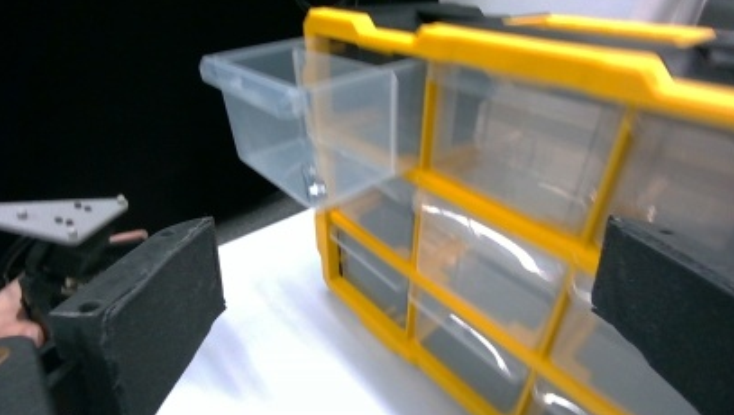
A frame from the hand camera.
1. Depth of the spot at pixel <532, 8> from the viewer? [cm] Leave out the unit.
129.0
2. Find the real distance, not the image one, between the spot at pixel <532, 8> and the spot at pixel <395, 42>. [cm] Leave out the unit.
128.9
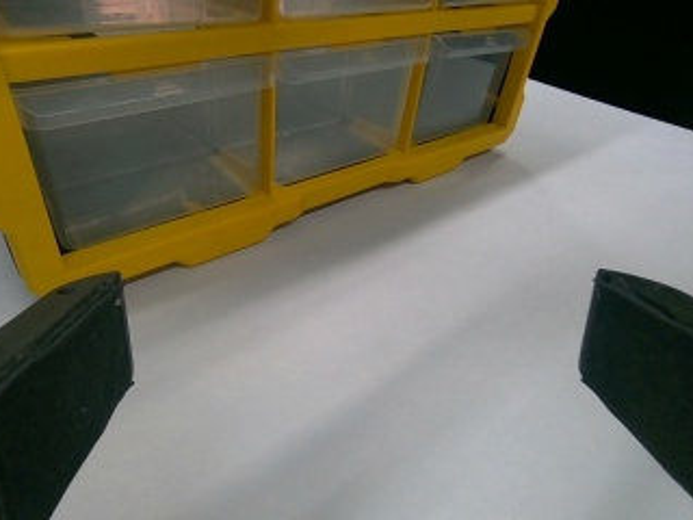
3. Depth of the spot at pixel <390, 440> from the viewer? [cm] Leave out the unit.
18.9
4. Find the real distance, not the image one, between the spot at pixel <317, 328> and the spot at pixel <570, 334>. [cm] Leave out the unit.
13.1
